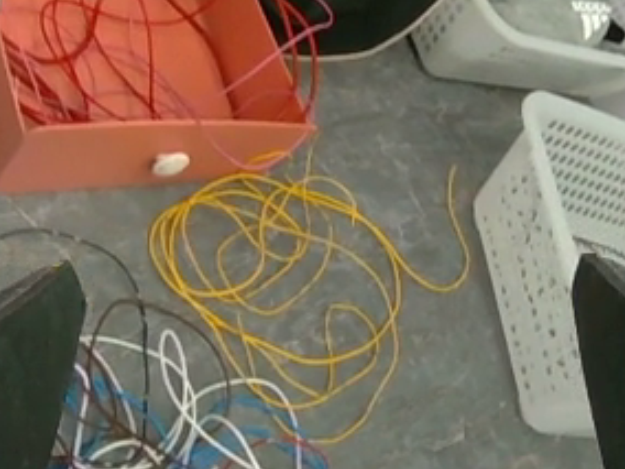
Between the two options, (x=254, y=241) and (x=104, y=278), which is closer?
(x=104, y=278)

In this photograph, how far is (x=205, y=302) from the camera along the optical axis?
0.502 m

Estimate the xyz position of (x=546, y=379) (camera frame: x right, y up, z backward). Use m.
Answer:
(0.159, -0.098, -0.586)

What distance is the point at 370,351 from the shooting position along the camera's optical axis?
0.562 m

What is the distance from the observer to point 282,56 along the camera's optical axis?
596 millimetres

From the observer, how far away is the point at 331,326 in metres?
0.551

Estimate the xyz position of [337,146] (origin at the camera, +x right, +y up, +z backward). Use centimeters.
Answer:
(1.9, 6.5, -63.5)

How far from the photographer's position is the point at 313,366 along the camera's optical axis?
1.734ft

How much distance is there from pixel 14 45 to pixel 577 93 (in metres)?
0.565

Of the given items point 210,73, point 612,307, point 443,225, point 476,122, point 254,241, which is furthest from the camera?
point 476,122

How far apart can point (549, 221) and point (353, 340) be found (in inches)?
6.04

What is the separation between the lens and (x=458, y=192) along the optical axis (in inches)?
27.43

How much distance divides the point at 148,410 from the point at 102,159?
13.3cm

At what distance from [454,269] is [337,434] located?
0.186m

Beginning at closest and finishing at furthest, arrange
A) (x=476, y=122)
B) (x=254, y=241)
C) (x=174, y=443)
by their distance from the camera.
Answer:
(x=174, y=443) → (x=254, y=241) → (x=476, y=122)

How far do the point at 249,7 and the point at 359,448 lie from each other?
28.7 cm

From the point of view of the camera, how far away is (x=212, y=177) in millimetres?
540

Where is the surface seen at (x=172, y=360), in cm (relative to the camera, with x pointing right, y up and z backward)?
(-7.5, -6.7, -47.3)

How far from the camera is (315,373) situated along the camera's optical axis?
1.732 feet

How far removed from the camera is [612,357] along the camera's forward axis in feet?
0.425

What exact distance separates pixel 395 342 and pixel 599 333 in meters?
0.446

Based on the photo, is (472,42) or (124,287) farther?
(472,42)

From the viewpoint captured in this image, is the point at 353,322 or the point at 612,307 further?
the point at 353,322
